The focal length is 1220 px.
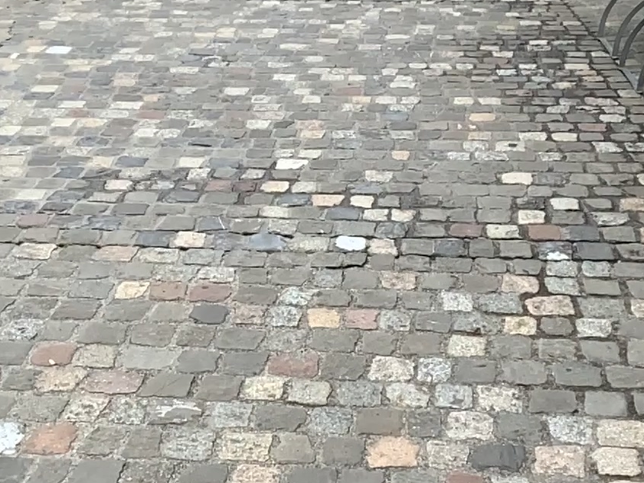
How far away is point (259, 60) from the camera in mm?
4977

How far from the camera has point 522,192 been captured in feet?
11.7

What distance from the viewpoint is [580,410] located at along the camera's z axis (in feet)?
8.17

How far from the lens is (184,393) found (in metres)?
2.57

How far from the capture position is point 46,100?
448cm

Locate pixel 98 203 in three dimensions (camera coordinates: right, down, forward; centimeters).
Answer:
(-64, -11, 352)

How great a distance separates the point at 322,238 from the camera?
3.29 m

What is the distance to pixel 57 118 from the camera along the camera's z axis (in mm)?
4286

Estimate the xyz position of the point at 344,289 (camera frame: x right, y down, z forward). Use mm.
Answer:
(57, 119, 2996)

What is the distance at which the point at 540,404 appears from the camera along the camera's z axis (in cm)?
251

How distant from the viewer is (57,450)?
2387 mm
